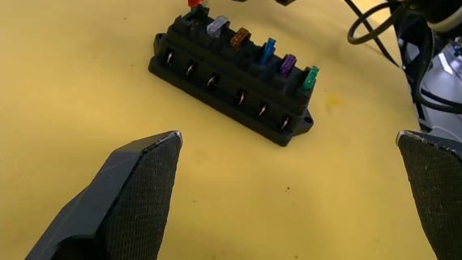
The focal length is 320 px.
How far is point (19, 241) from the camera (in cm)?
11.2
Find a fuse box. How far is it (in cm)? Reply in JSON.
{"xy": [231, 77], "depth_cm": 18.0}
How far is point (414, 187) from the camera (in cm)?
9.2
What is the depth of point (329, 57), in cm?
29.9
